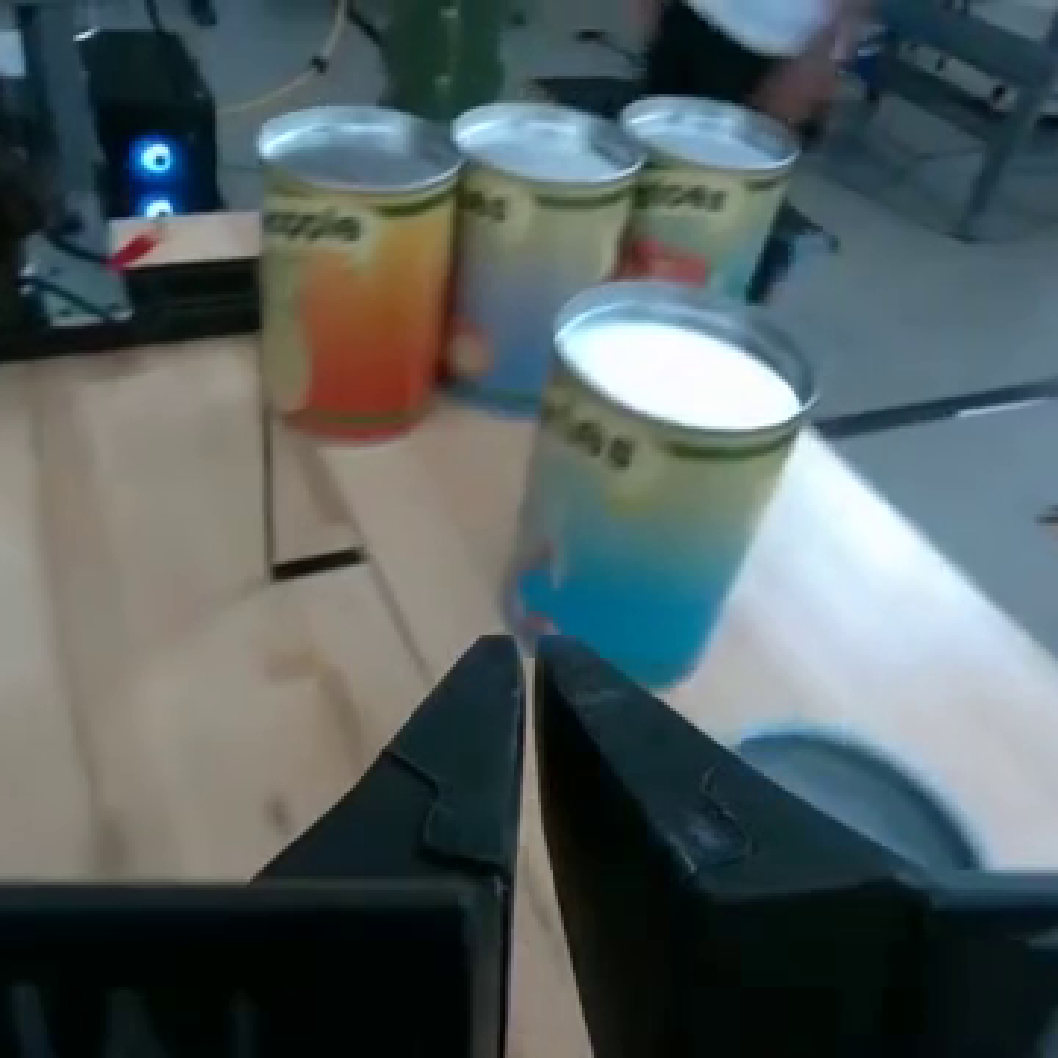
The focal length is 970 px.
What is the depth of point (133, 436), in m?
0.57
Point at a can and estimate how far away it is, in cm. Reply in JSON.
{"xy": [357, 160], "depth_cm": 30.4}
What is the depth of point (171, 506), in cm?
53.3
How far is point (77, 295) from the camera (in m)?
0.63
